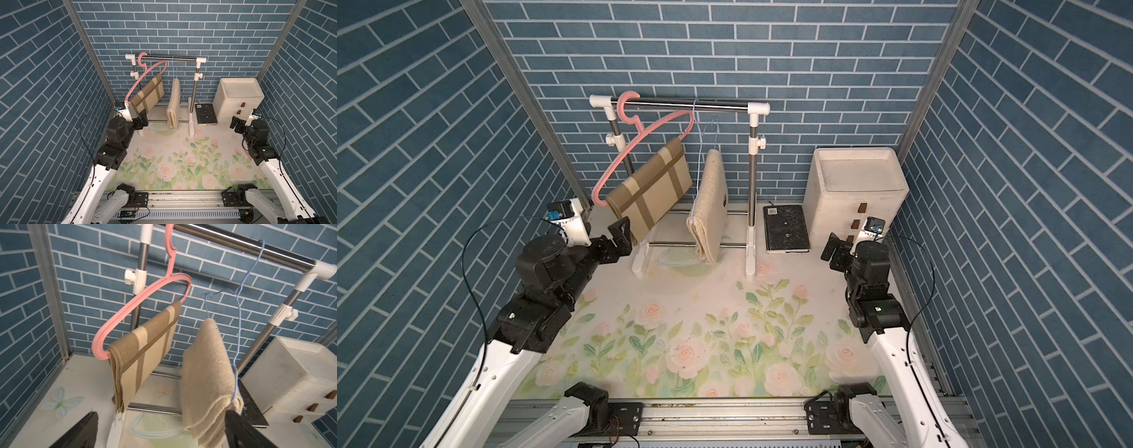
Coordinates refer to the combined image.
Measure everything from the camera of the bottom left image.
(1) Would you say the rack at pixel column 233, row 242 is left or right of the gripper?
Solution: Right.
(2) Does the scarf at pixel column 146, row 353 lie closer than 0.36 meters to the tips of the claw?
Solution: Yep.
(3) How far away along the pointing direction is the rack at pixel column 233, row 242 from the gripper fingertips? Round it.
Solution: Approx. 10 inches.
